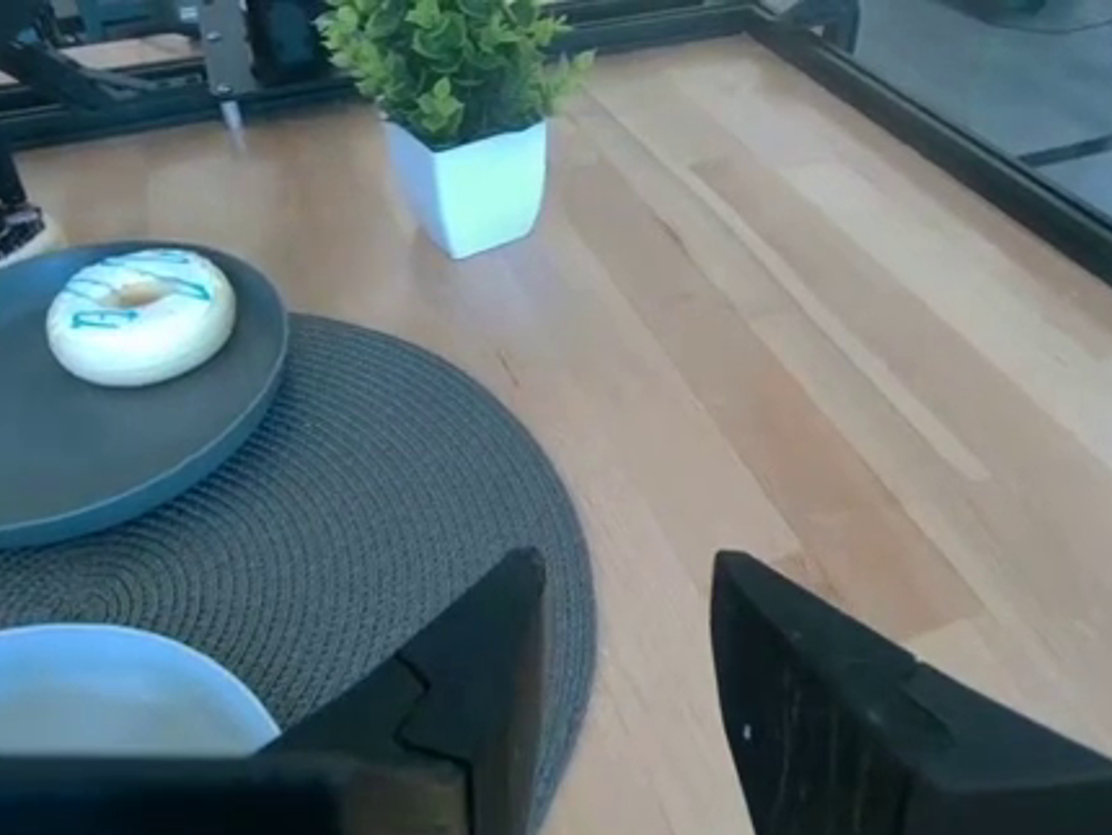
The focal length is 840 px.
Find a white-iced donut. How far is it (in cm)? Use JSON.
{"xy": [138, 321], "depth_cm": 37.4}
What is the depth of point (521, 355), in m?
0.41
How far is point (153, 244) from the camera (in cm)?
42.9
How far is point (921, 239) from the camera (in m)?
0.48
